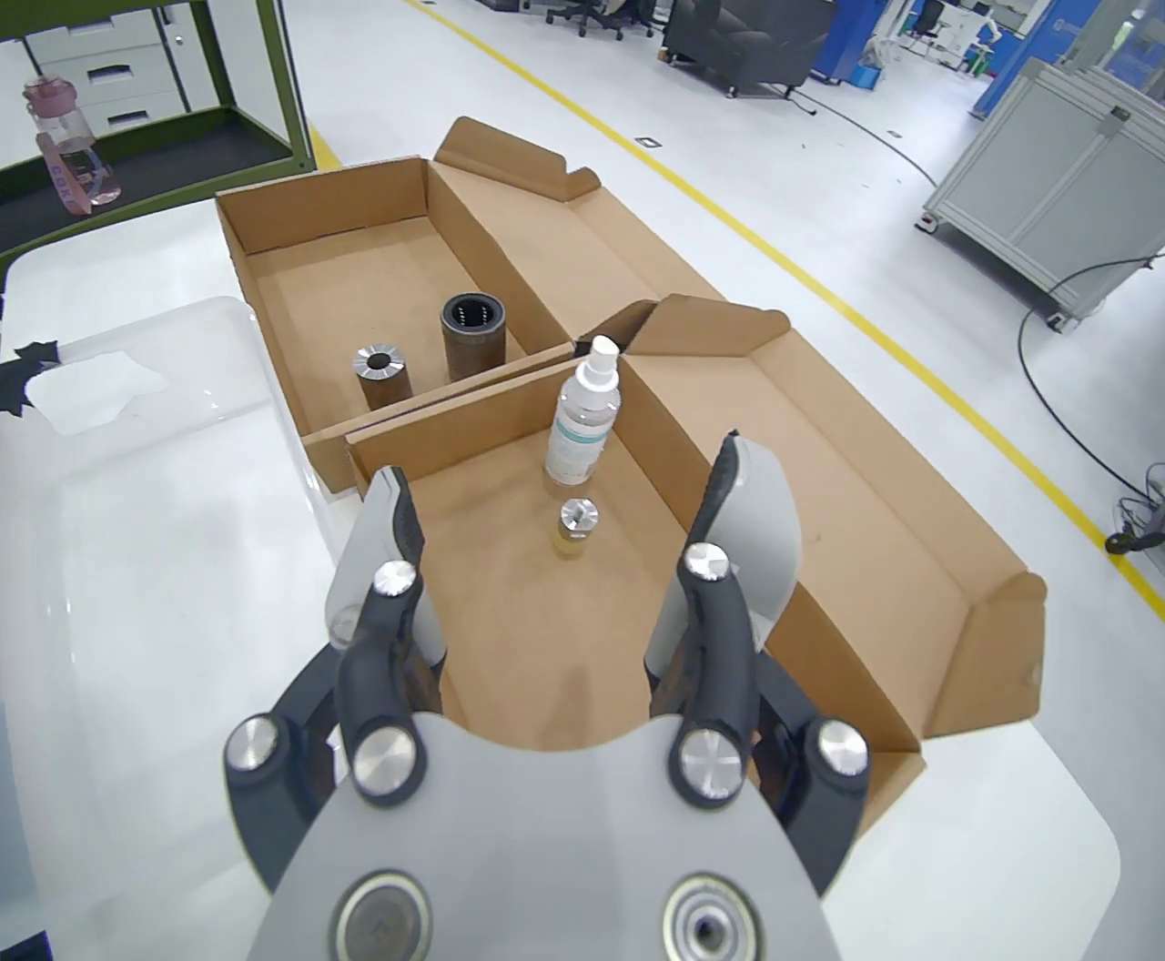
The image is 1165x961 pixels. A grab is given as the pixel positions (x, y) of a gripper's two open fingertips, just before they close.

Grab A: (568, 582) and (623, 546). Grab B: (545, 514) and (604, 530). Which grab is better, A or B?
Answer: B

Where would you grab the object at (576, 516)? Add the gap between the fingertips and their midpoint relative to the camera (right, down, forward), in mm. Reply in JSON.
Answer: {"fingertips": [[532, 524], [613, 531]], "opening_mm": 59, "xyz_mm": [4, 46, 312]}

